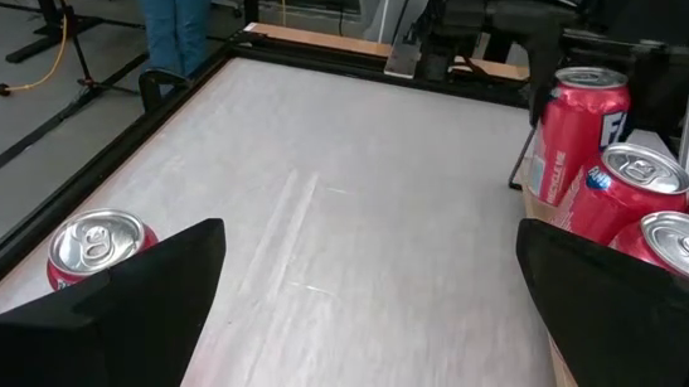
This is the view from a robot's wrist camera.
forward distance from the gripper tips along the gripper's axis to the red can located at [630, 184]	0.126 m
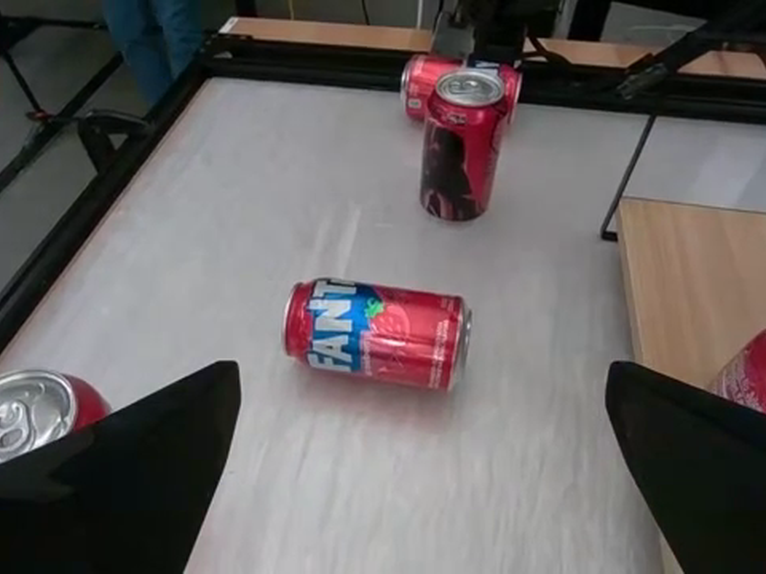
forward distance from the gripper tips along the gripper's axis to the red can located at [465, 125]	0.321 m
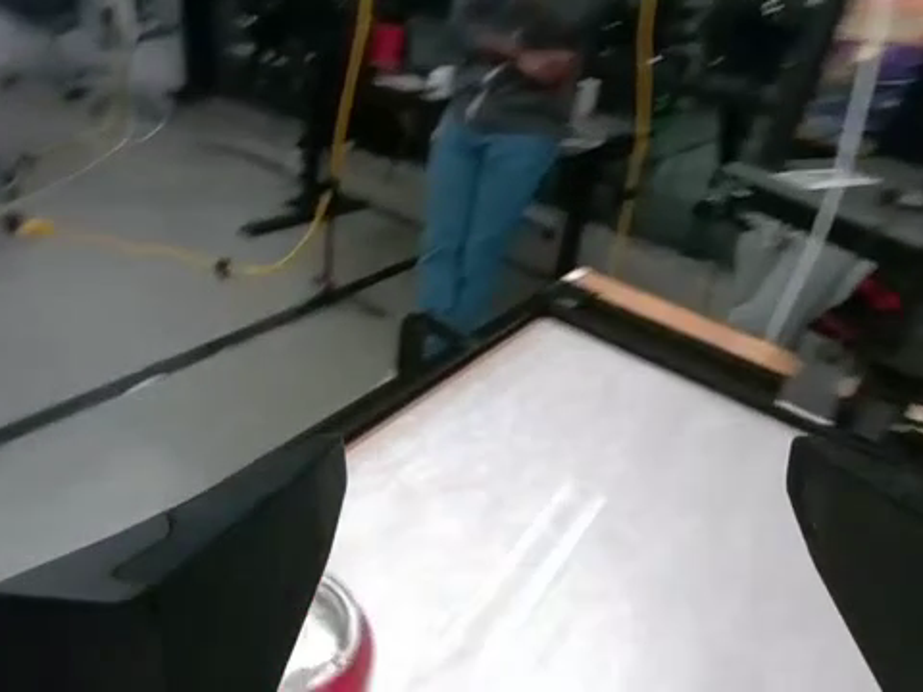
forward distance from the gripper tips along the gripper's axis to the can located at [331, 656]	0.071 m
